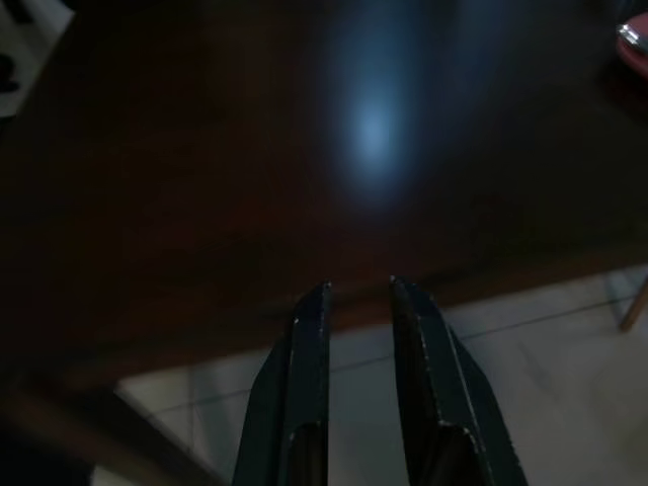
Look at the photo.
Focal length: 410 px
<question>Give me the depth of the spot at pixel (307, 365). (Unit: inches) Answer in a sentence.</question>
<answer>From the look of it, the spot at pixel (307, 365) is 3.0 in from the camera.</answer>
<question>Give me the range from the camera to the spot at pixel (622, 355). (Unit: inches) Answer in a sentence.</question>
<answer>The spot at pixel (622, 355) appears at a camera distance of 35.2 in.</answer>
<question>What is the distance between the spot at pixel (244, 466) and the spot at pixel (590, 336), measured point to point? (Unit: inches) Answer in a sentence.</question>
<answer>A straight line from the spot at pixel (244, 466) to the spot at pixel (590, 336) would be 42.2 in long.</answer>
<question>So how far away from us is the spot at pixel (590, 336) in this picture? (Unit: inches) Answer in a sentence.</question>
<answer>The camera sees the spot at pixel (590, 336) at a depth of 36.5 in.</answer>
